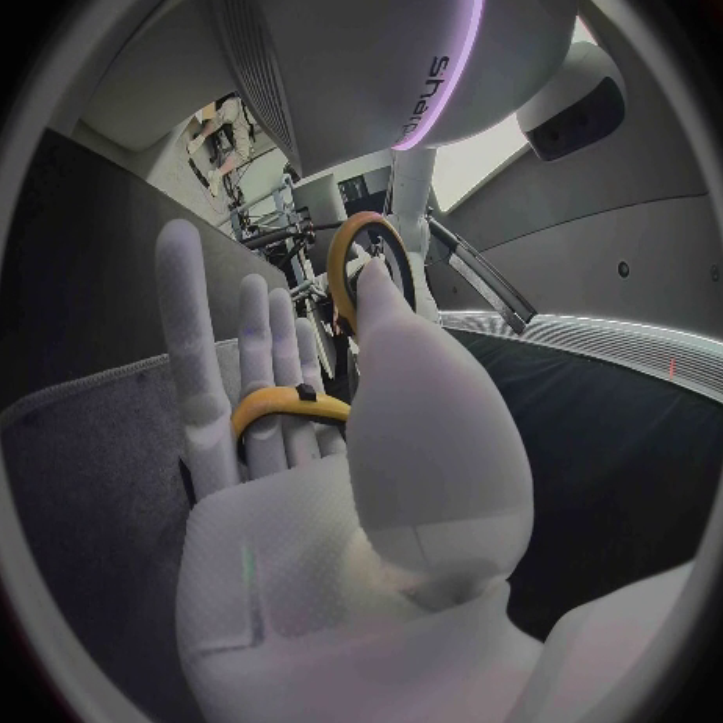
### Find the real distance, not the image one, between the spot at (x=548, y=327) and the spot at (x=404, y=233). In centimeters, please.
around 155.3 cm

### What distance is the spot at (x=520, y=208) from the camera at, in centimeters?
around 116.3 cm

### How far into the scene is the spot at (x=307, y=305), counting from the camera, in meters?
around 1.733 m

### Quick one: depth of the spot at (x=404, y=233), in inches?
around 19.8 in

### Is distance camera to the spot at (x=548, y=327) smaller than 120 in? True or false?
true

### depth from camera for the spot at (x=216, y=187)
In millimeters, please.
around 1601 mm

